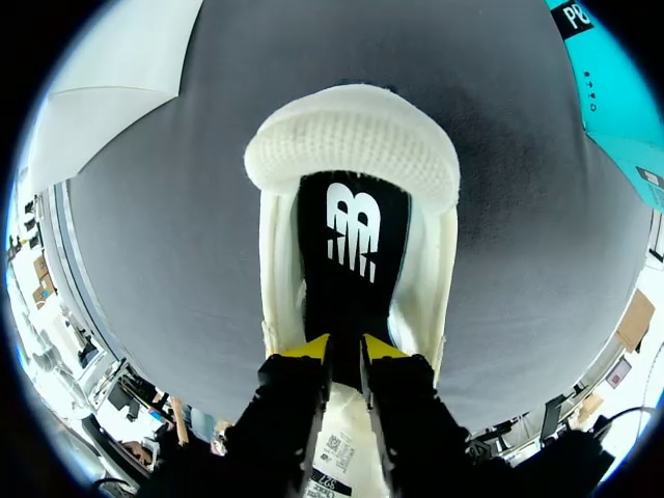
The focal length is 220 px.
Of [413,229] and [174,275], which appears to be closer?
[413,229]

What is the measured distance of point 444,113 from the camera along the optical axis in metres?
0.116

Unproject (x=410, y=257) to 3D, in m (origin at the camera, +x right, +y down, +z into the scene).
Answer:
(0.035, 0.001, 0.118)

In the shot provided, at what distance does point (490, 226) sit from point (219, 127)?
0.227 meters

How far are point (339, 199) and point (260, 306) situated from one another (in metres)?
0.139

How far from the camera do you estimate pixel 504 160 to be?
0.406ft

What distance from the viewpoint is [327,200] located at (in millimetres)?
109

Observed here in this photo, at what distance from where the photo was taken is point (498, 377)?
0.242 metres

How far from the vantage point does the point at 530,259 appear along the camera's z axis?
0.157 meters

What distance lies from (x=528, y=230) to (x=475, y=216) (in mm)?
65

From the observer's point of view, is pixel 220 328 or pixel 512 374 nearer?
pixel 220 328

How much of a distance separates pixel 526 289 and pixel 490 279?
0.201ft

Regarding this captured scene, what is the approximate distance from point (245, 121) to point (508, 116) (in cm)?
20.0

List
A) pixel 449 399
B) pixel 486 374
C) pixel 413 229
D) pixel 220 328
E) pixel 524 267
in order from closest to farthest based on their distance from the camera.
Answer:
pixel 413 229
pixel 524 267
pixel 220 328
pixel 486 374
pixel 449 399

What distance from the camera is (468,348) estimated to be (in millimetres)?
208

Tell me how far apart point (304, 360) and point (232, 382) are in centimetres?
30.0

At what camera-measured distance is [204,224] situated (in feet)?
0.522

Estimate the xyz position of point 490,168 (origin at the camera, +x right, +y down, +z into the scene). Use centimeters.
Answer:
(10.7, -6.5, 12.9)

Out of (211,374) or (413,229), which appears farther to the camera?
(211,374)

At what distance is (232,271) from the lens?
0.177 metres

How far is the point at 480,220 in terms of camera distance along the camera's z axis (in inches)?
5.76

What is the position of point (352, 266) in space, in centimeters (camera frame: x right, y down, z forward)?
(0.3, 0.6, 12.7)

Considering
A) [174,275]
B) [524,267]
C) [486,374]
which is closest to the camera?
[524,267]
